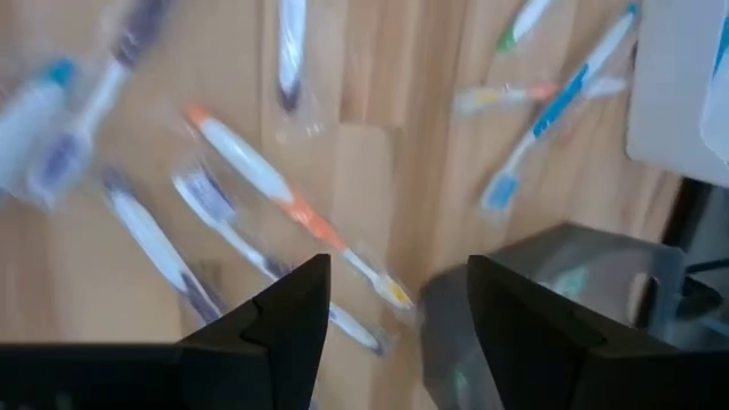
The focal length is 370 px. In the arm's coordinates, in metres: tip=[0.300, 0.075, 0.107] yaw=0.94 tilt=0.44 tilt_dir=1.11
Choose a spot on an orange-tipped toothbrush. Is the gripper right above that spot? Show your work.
Orange-tipped toothbrush: pixel (254, 169)
Going straight down, the gripper lands at: (295, 185)
Offset right in the picture ≈ -0.023 m
Offset up in the picture ≈ 0.013 m
Picture right, in the arm's axes = (cos(yaw), sin(yaw)) = (cos(0.94), sin(0.94)) = (0.590, 0.808)
Picture up, in the arm's axes = (-sin(yaw), cos(yaw)) = (-0.808, 0.590)
Move = offset right · picture right + offset up · picture up = -0.023 · (0.590, 0.808) + 0.013 · (-0.808, 0.590) = (-0.024, -0.011) m
New position = tip + move = (0.300, 0.075) + (-0.024, -0.011) = (0.276, 0.064) m
Distance to move = √((-0.024)² + (-0.011)²) = 0.026 m
Lined up (within 0.02 m)? 0.026 ≥ 0.02, so no
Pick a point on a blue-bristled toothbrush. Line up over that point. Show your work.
Blue-bristled toothbrush: pixel (497, 198)
Going straight down, the gripper lands at: (295, 185)
Offset right in the picture ≈ 0.148 m
Offset up in the picture ≈ -0.022 m
Picture right, in the arm's axes = (cos(yaw), sin(yaw)) = (cos(0.94), sin(0.94)) = (0.590, 0.808)
Picture up, in the arm's axes = (-sin(yaw), cos(yaw)) = (-0.808, 0.590)
Move = offset right · picture right + offset up · picture up = 0.148 · (0.590, 0.808) + (-0.022) · (-0.808, 0.590) = (0.105, 0.107) m
New position = tip + move = (0.300, 0.075) + (0.105, 0.107) = (0.405, 0.182) m
Distance to move = √(0.105² + 0.107²) = 0.150 m
Lined up before the move (within 0.02 m)? 0.150 ≥ 0.02, so no
